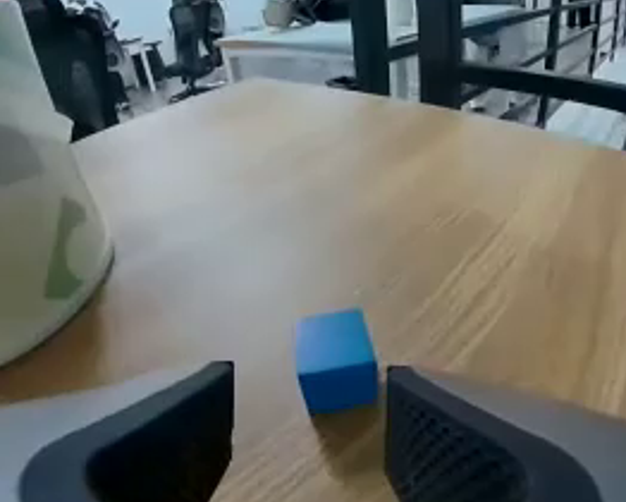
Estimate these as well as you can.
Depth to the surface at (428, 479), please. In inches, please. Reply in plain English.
The estimated depth of the surface at (428, 479) from the camera is 3.3 in.
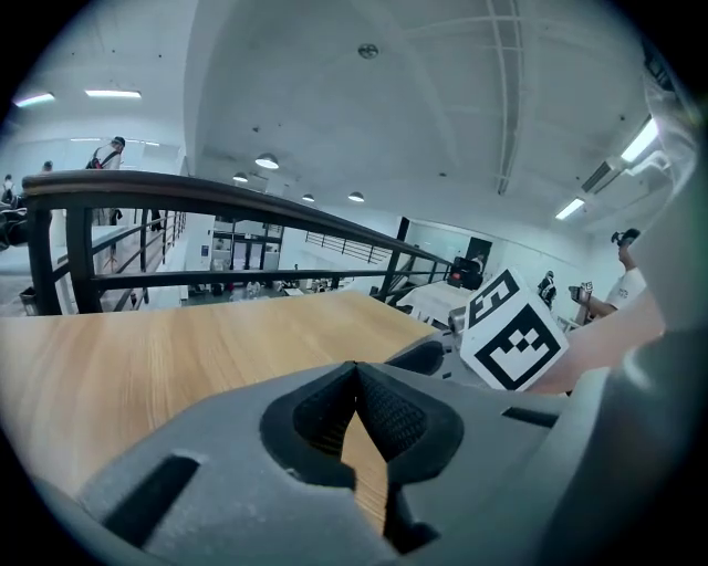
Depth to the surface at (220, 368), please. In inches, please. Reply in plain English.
The estimated depth of the surface at (220, 368) from the camera is 6.8 in.
